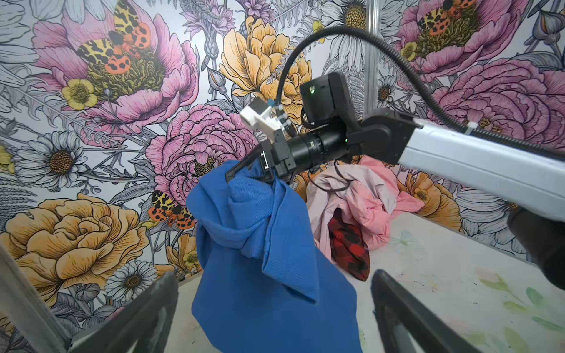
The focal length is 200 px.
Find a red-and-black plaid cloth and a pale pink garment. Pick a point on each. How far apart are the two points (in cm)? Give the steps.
Red-and-black plaid cloth: at (350, 250), depth ≈ 60.3 cm
Pale pink garment: at (373, 201), depth ≈ 62.1 cm
Offset across the image ≈ 15.9 cm
Depth offset = 62.1 - 60.3 = 1.8 cm
Total distance = √(offset across the image² + depth offset²) = √(15.9² + 1.8²) = 16.0 cm
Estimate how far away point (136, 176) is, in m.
0.535
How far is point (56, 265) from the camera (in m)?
0.491
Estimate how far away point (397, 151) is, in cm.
27.4
